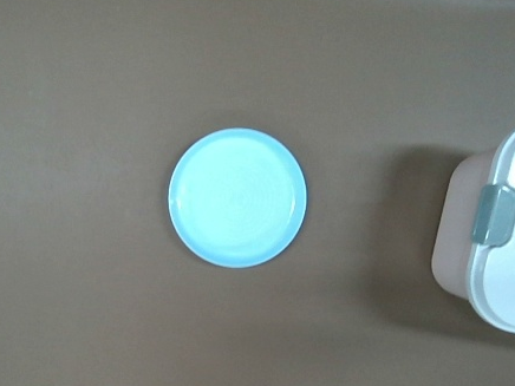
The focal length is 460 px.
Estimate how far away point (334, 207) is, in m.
0.637
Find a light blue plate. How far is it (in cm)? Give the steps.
Pixel: (238, 194)
Opposite edges: (238, 129), (238, 267)
Size in pixels = 267 - 129 = 138 px
Physical size ≈ 18.7 cm
Depth = focal length × physical size / size in pixels = 460 × 18.7 / 138 = 62.3 cm
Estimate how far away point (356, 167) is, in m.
0.633
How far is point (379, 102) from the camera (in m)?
0.626
